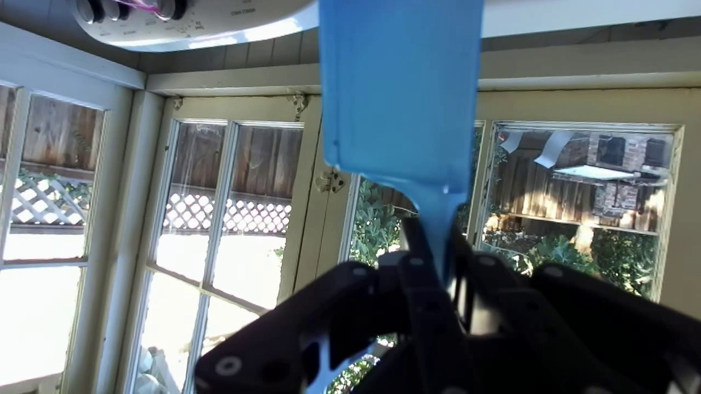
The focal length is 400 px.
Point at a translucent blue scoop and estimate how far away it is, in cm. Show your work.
Pixel: (397, 44)
Endpoints: (323, 140), (472, 140)
Size in the image = 472 − 323 = 149 px
Physical size ≈ 5.3 cm
Distance from the camera = focal length × physical size ÷ size in the image = 400 × 5.3 ÷ 149 = 14.2 cm
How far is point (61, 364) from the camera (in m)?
1.207
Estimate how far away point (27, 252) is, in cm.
114.0
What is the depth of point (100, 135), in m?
1.181
